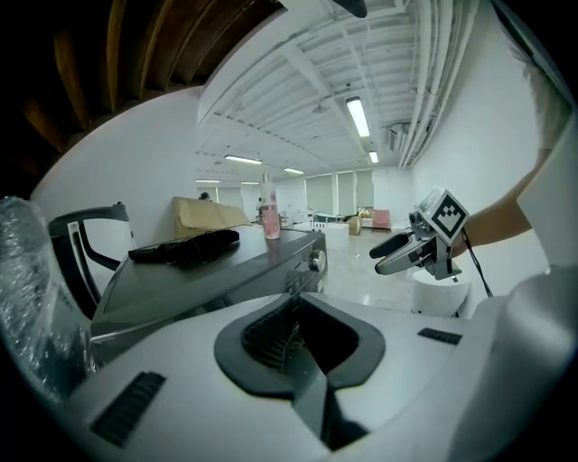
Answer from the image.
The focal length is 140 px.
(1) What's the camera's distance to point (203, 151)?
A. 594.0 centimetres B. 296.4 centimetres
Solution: B. 296.4 centimetres
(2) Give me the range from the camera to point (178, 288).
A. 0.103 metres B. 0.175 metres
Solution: B. 0.175 metres
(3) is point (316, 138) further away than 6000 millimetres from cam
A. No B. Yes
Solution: A. No
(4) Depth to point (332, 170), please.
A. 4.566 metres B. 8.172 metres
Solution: A. 4.566 metres
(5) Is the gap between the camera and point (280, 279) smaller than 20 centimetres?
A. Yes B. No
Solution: B. No
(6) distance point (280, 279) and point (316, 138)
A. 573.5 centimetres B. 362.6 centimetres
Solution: B. 362.6 centimetres
